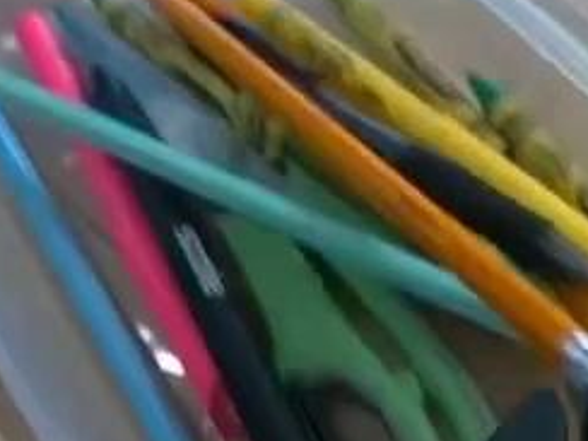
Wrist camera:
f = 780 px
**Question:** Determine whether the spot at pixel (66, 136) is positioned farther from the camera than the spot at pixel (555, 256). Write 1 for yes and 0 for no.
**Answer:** 1

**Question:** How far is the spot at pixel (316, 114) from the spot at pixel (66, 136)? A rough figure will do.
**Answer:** 3 inches.

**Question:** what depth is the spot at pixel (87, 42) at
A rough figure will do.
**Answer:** 9 inches.

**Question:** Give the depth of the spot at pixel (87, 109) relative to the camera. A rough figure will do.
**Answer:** 8 inches.

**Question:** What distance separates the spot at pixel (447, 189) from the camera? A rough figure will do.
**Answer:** 7 inches.

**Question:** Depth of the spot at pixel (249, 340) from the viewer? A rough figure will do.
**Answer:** 7 inches.

